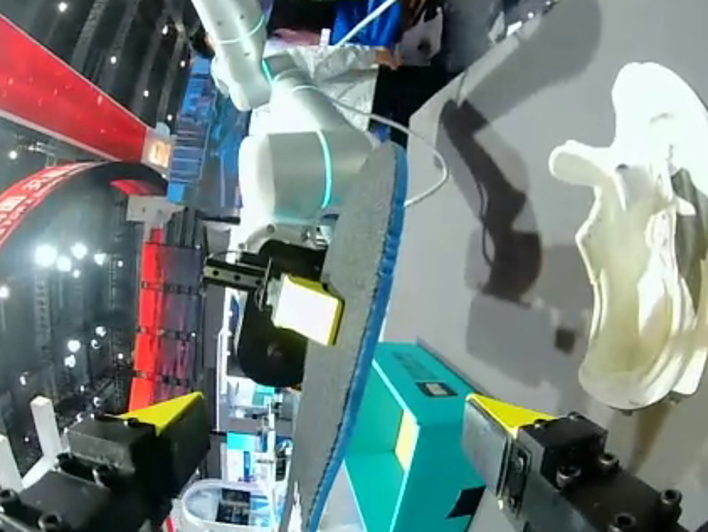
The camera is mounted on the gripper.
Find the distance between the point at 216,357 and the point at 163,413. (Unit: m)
Roughly 7.276 meters in a straight line.
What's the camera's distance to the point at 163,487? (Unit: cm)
Around 7.1 centimeters.
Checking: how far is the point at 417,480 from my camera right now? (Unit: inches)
16.2 inches.
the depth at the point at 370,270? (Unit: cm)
12.5 centimeters.
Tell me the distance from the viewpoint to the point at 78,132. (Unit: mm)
The point at 78,132 sits about 3702 millimeters away.
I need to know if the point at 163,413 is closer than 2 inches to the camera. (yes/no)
no
